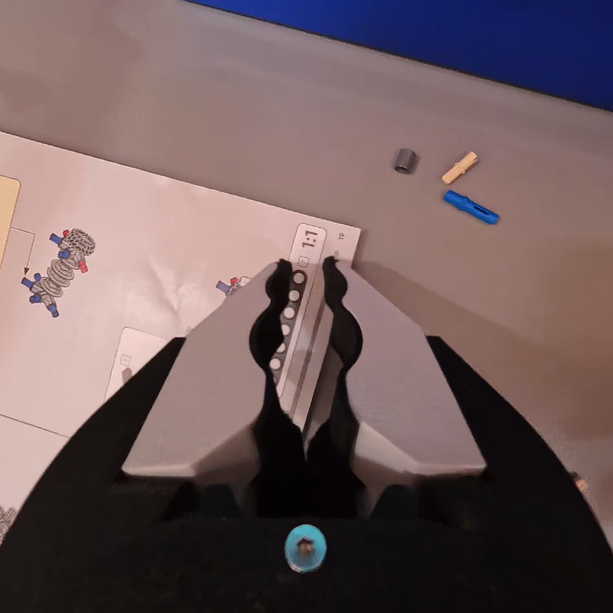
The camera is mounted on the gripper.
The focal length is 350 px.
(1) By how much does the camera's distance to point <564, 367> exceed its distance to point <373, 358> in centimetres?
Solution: 6.1
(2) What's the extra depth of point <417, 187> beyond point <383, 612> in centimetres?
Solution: 11.1
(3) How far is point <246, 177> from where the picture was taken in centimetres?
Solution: 16.0
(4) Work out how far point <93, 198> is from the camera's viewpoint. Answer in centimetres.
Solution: 16.7
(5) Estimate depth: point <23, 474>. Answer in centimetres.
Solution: 17.1
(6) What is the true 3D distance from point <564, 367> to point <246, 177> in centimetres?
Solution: 16.4
